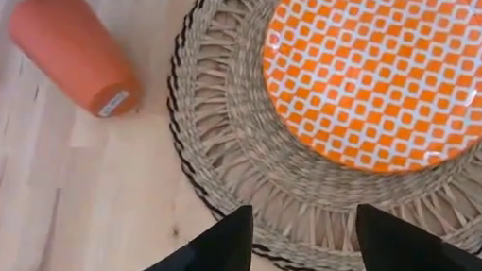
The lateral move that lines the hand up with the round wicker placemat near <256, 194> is 1.2 inches left.
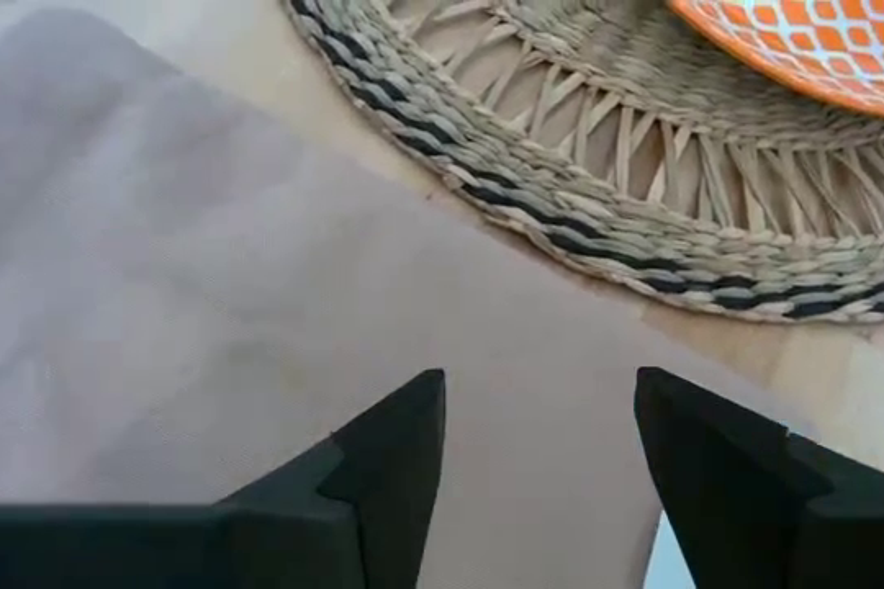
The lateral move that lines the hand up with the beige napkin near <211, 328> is 3.2 inches left.
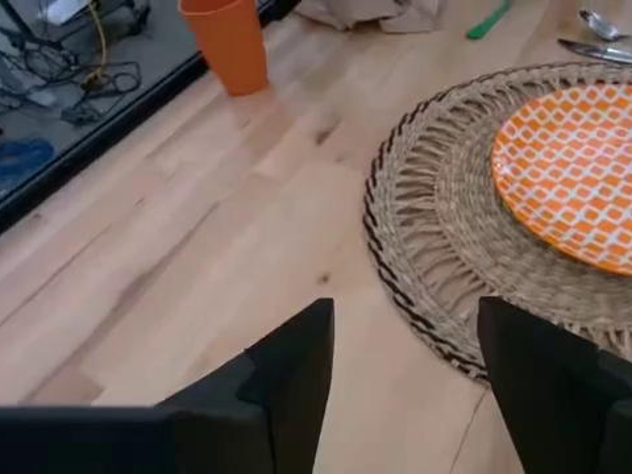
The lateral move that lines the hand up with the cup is 6.4 inches left.
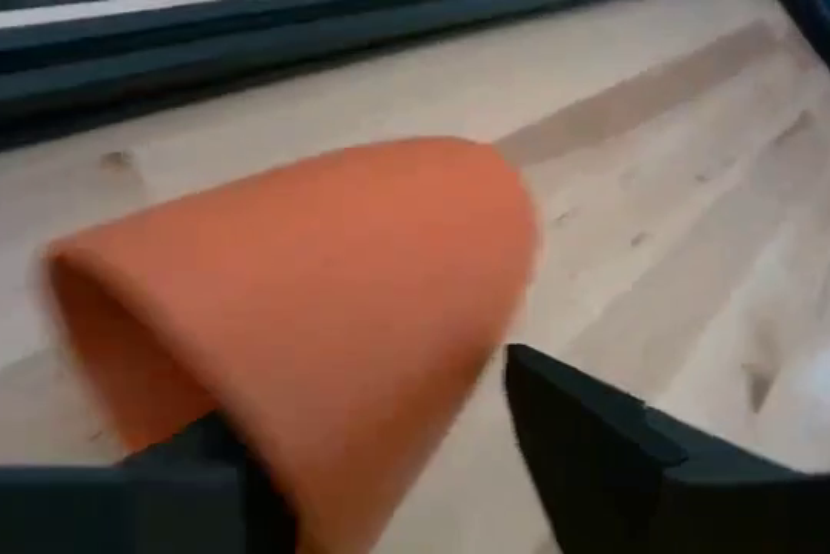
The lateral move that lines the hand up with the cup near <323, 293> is 0.7 inches left.
